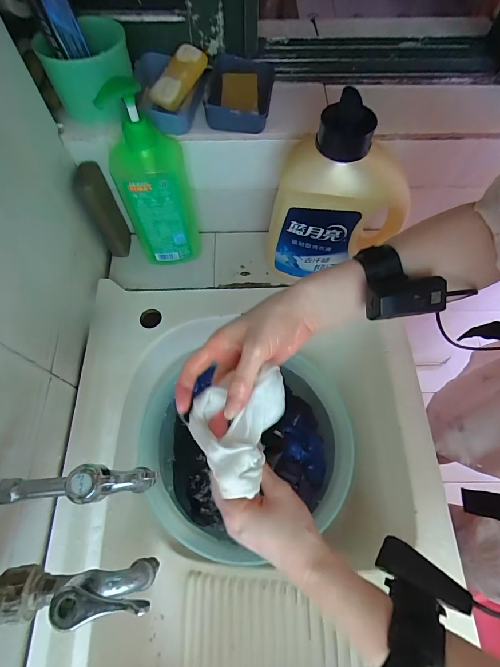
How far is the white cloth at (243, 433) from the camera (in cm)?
31.1
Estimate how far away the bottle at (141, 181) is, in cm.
46.7
